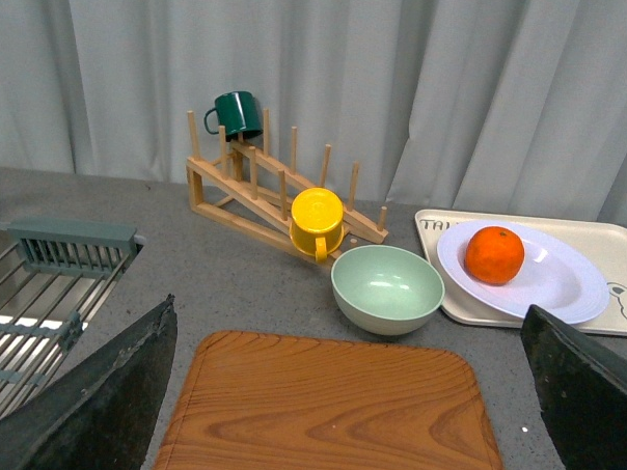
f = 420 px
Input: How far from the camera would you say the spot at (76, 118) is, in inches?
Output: 30.8 in
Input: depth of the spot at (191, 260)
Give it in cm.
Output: 61.0 cm
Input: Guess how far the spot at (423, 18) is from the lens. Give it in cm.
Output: 63.9 cm
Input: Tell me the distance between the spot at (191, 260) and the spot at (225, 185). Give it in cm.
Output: 12.7 cm
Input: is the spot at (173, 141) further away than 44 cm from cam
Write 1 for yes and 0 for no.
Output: 1
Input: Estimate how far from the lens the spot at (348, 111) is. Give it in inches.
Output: 27.7 in
